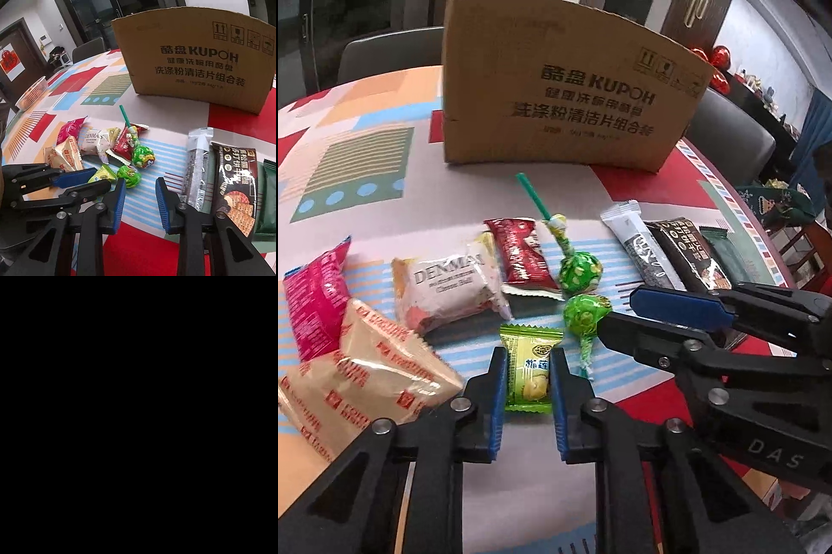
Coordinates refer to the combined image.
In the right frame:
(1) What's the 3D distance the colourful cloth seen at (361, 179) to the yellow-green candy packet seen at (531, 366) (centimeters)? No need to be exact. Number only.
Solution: 20
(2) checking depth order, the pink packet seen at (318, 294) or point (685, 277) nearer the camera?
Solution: pink packet seen at (318, 294)
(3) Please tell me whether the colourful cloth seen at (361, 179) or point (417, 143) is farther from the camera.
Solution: point (417, 143)
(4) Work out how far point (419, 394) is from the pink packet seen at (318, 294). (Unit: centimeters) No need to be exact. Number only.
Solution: 7
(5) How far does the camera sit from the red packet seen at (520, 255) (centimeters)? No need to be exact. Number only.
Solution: 14
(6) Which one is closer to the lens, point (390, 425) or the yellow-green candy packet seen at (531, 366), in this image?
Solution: point (390, 425)
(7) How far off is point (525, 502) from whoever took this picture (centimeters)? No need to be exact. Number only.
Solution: 9
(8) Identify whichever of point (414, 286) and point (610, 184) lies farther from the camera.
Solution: point (610, 184)
